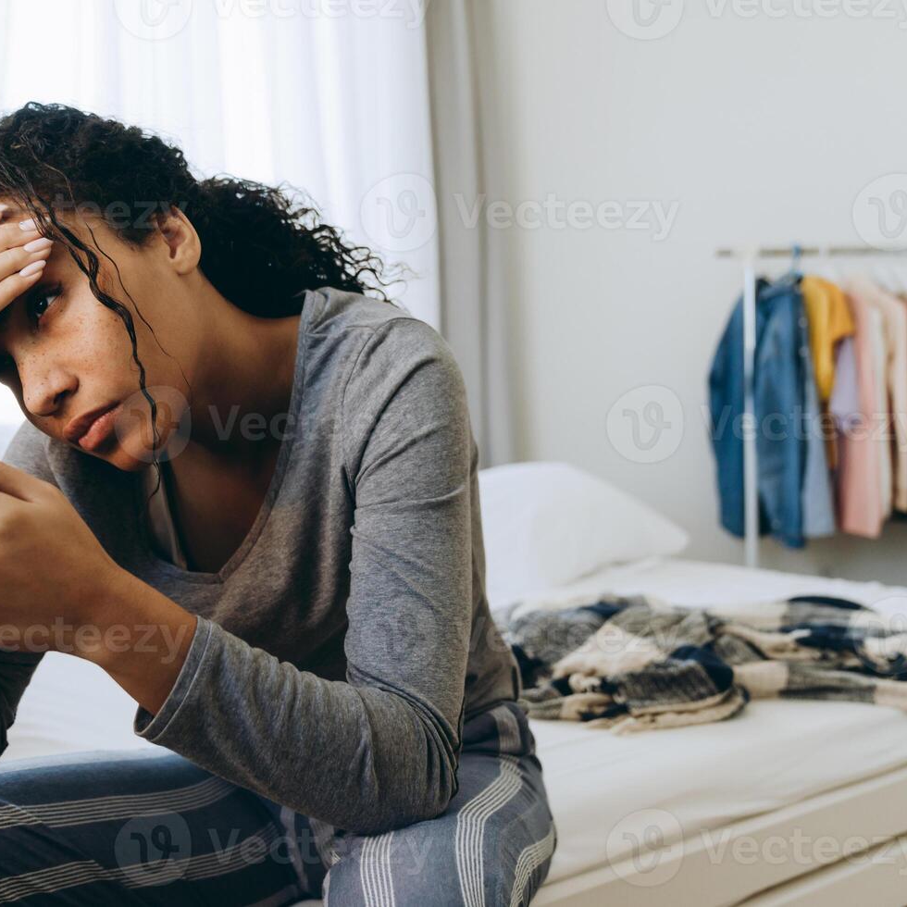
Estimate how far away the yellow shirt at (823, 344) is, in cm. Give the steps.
Edge pixels: (806, 275), (827, 401)
Physical span ≈ 33.7 cm
Span in the image = √((827 - 806)² + (401 - 275)²) = 128 px
Focal length ≈ 1110 px
Depth = focal length × physical span / span in the image = 1110 × 33.7 / 128 = 292.2 cm
